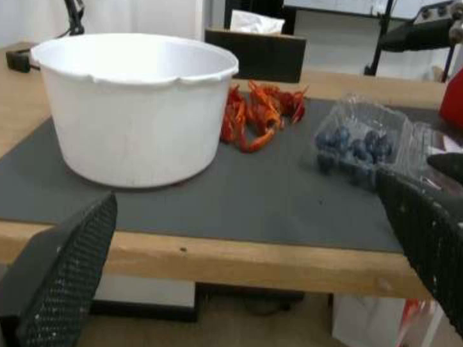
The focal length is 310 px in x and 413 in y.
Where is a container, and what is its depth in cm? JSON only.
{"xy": [138, 100], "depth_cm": 27.6}
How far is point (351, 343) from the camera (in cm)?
115.4
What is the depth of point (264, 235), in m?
0.28
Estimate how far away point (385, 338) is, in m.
1.06
